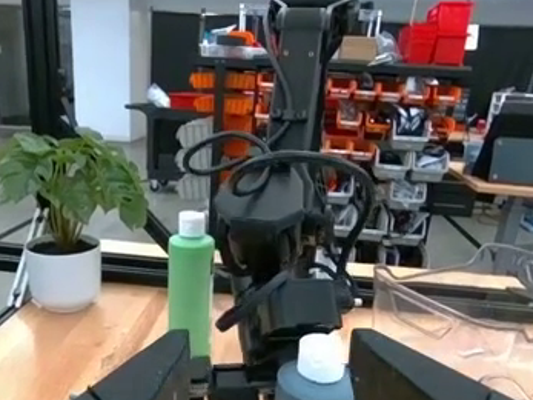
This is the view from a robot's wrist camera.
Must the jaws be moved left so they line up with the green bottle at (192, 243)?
yes

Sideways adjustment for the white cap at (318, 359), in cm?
right: 4cm

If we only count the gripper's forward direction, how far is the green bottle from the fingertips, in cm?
40cm

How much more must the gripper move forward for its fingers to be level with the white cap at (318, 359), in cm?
15cm

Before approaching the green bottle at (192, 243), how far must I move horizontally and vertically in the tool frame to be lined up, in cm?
left: 4cm and down: 11cm

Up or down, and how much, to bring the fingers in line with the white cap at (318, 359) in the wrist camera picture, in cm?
down: 9cm

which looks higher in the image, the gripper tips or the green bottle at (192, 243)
the green bottle at (192, 243)

